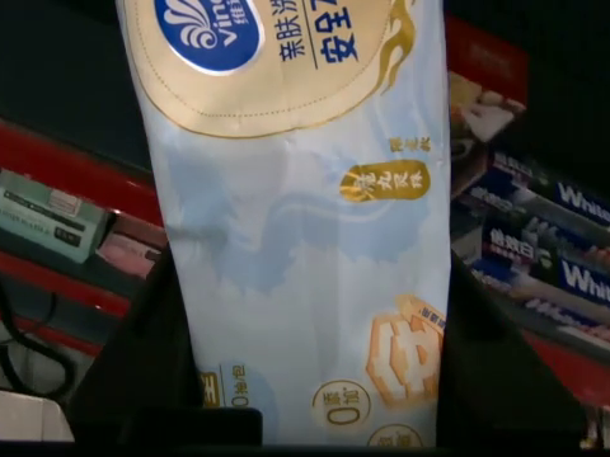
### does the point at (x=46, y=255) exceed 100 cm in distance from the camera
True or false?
false

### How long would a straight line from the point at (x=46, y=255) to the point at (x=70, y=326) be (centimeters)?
40.4 cm

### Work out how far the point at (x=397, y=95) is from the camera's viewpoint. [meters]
0.077 m

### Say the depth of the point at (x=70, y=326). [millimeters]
976 mm

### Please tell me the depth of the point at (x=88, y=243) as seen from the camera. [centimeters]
64.8 cm

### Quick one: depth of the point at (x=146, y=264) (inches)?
26.4 in

